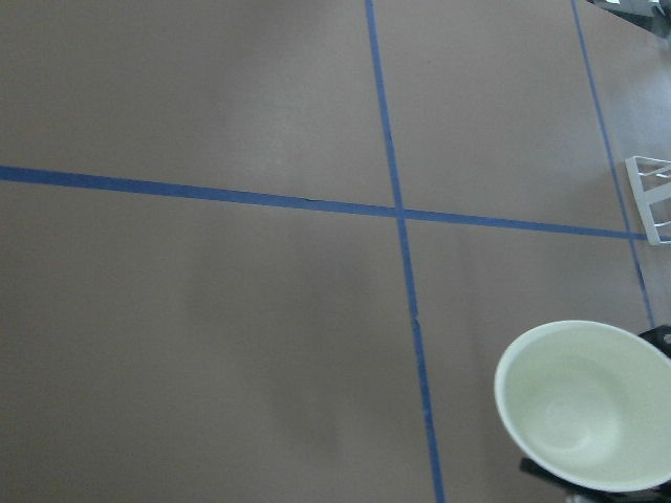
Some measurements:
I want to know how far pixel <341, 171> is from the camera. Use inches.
roughly 17.5 inches
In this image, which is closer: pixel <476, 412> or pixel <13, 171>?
pixel <13, 171>
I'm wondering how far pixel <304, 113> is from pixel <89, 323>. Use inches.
roughly 9.9 inches
